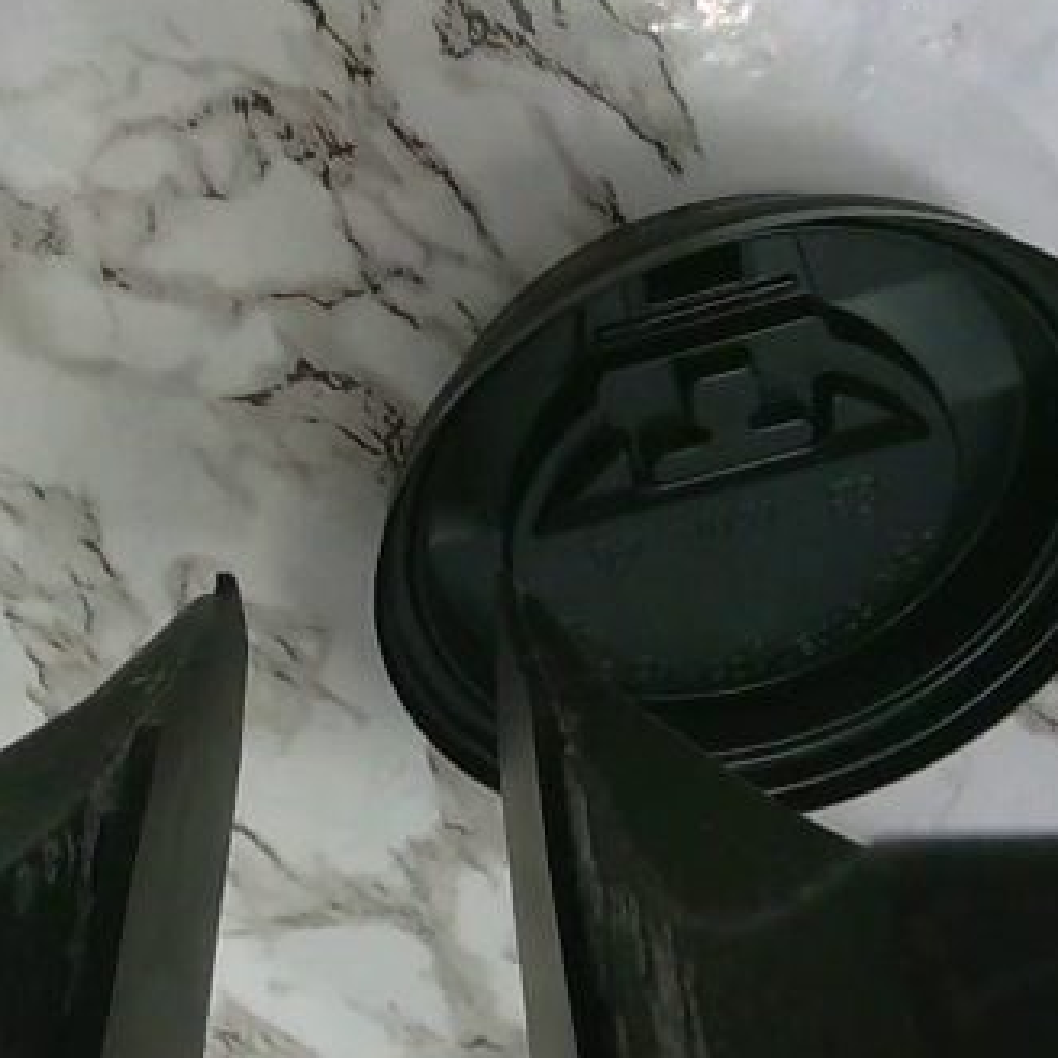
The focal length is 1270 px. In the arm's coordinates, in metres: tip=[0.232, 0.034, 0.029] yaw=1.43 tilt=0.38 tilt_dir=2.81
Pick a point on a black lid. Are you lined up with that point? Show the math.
Black lid: pixel (820, 456)
Spot straight below the gripper: (364, 591)
Gap right in the picture ≈ 0.056 m
Gap up in the picture ≈ 0.013 m
Picture right, in the arm's axes = (cos(yaw), sin(yaw)) = (cos(1.43), sin(1.43)) = (0.140, 0.990)
Picture up, in the arm's axes = (-sin(yaw), cos(yaw)) = (-0.990, 0.140)
Move = gap right × picture right + gap up × picture up = 0.056 × (0.140, 0.990) + 0.013 × (-0.990, 0.140) = (-0.005, 0.057) m
Goal = tip + move = (0.232, 0.034) + (-0.005, 0.057) = (0.227, 0.091) m
Length of the move = √((-0.005)² + 0.057²) = 0.057 m
Lined up (within 0.02 m)? 0.057 ≥ 0.02, so no
